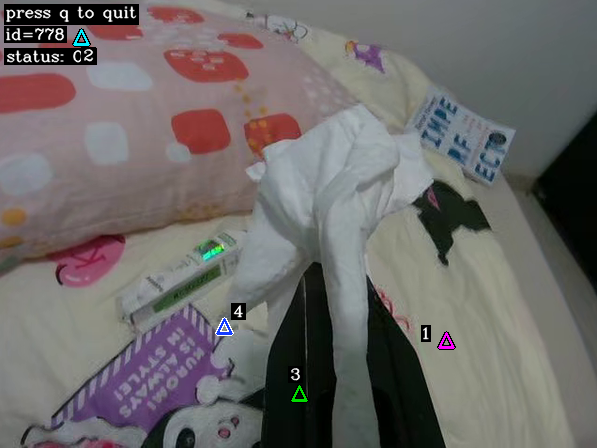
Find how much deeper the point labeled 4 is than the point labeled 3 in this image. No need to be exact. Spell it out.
twelve inches
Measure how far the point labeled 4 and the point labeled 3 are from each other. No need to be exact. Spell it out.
thirteen inches
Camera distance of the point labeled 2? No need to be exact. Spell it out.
sixteen inches
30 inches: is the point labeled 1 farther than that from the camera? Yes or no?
no
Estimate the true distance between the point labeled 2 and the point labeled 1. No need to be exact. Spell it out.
twenty-one inches
